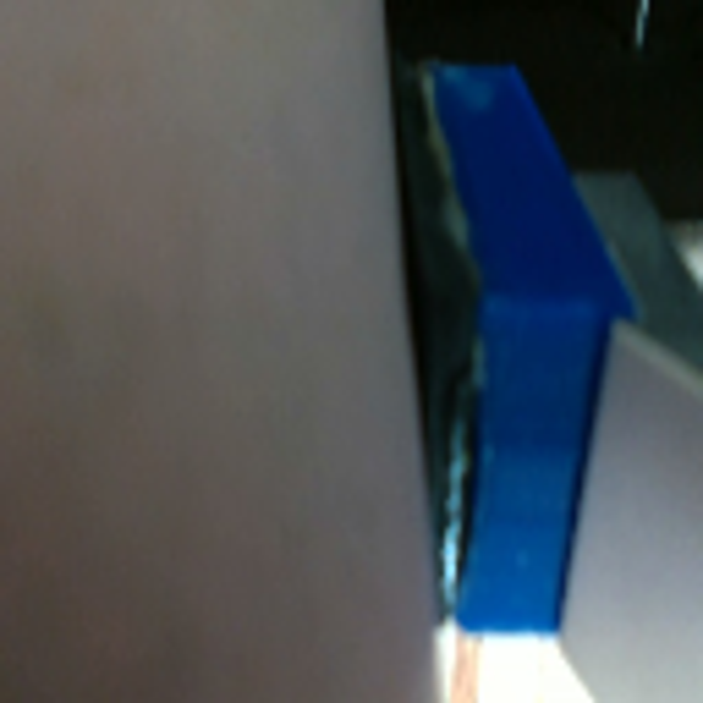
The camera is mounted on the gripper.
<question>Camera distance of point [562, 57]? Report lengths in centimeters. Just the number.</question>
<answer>59.0</answer>
